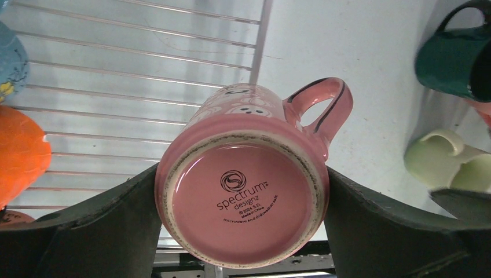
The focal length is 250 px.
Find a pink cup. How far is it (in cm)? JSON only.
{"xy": [242, 179], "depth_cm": 10.9}
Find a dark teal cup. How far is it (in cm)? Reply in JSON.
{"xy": [454, 54], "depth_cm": 30.4}
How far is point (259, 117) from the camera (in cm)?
10.6
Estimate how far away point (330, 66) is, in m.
0.337
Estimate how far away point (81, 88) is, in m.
0.284
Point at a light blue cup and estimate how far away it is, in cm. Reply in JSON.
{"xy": [14, 66], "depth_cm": 20.7}
